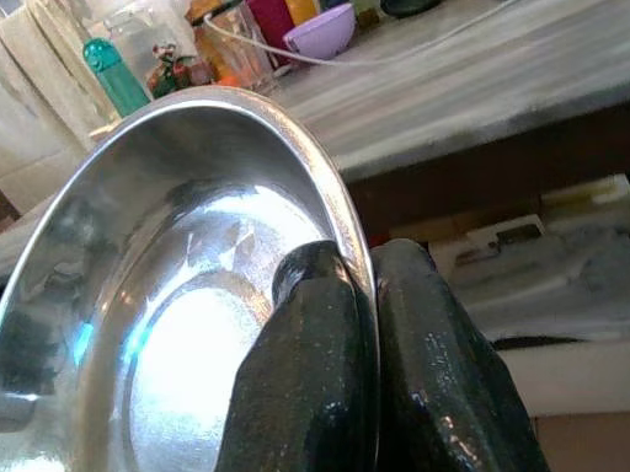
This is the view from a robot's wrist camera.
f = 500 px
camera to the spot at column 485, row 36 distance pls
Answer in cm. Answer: Roughly 52.5 cm from the viewpoint.
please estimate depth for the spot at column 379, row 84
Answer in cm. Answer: It's 54.5 cm away.
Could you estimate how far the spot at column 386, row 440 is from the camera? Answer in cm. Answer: Estimated at 6.7 cm.
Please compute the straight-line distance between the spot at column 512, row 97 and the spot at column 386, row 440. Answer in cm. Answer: It comes to 35.2 cm.
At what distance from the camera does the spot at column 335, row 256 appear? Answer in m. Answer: About 0.086 m from the camera.
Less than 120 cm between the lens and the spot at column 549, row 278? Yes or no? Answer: yes
